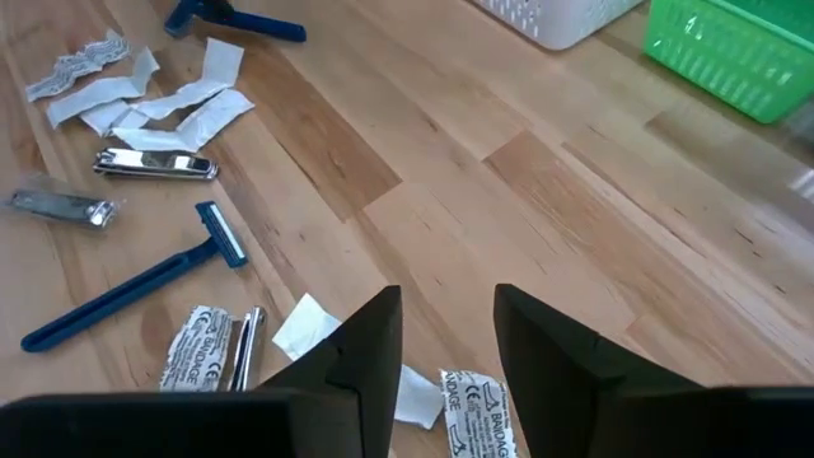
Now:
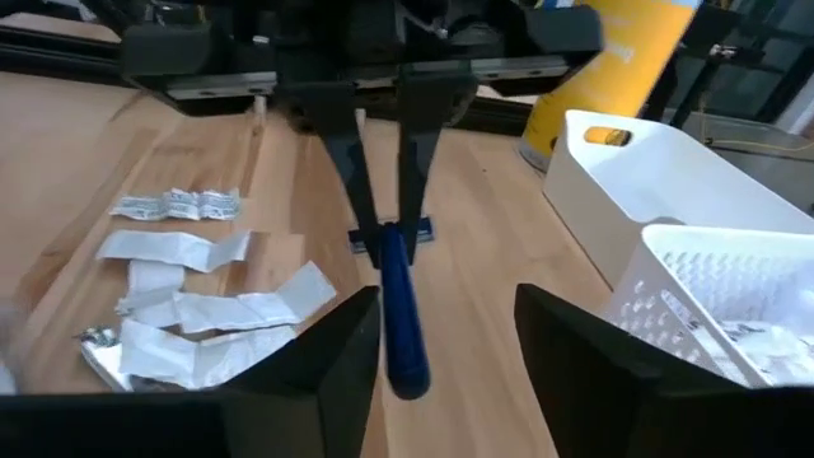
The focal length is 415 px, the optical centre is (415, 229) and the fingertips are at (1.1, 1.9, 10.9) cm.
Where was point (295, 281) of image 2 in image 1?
[209, 62]
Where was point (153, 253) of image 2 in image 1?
[91, 102]
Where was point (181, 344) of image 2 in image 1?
[163, 134]
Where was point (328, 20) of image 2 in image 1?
out of view
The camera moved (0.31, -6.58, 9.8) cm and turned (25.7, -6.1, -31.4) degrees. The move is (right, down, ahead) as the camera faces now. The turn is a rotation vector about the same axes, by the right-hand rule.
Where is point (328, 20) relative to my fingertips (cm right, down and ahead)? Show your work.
In image 1: out of view, so can't triangulate
Estimated depth ≈ 15.7 cm
Right of the camera = (x - centre x) × depth / focal length = (328 - 415) × 15.7 / 415 = -3.3 cm
Down from the camera = (y - centre y) × depth / focal length = (20 - 229) × 15.7 / 415 = -7.9 cm
Offset = (right, down, depth) - fingertips = (-3.3, -7.9, 15.7) - (1.1, 1.9, 10.9) = (-4.4, -9.8, 4.8) cm
Would the fingertips close on that exact spot? no
